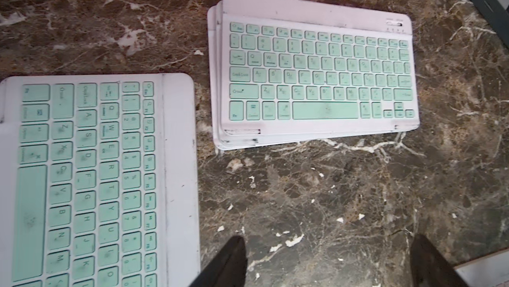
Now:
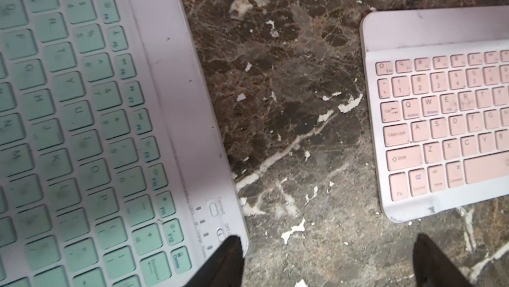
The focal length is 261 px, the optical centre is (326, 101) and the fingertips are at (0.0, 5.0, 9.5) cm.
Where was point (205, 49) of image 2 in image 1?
[204, 192]
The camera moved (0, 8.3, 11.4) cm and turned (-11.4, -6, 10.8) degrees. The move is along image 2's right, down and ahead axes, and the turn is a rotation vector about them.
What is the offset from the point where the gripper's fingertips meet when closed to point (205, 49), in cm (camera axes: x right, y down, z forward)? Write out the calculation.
In image 1: (204, 192)
Lens distortion: small, but non-square pixels can throw off triangulation
Depth by eye ≈ 17.7 cm
Right of the camera ≈ -8.2 cm
Down from the camera ≈ -3.3 cm
Offset = (right, down, depth) - fingertips = (-8.2, -3.3, 17.7) - (0.0, 5.0, 9.5) = (-8.2, -8.3, 8.2) cm
Would the fingertips close on that exact spot? no
